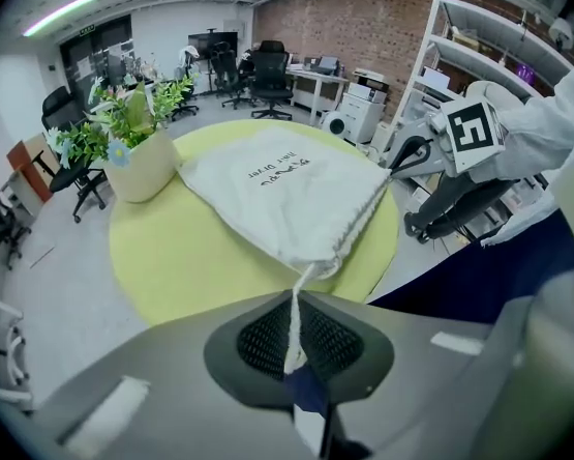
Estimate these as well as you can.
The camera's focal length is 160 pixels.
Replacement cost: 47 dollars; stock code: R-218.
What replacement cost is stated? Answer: The stated replacement cost is 47 dollars.
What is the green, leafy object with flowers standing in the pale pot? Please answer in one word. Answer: Plant
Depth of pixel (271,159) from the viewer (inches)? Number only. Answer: 8.4
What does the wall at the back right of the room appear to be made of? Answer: The wall appears to be made of brick.
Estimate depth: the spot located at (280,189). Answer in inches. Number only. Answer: 6.7
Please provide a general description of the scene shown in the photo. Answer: The photo shows an indoor workspace seen through a wide-angle camera, with a round yellow-green surface in the centre holding a white fabric item and a potted plant. A gripper holds a white cord in the foreground, and a device bearing a black-and-white square marker is visible on the right. Office chairs, desks, shelves and a brick wall can be seen in the background.
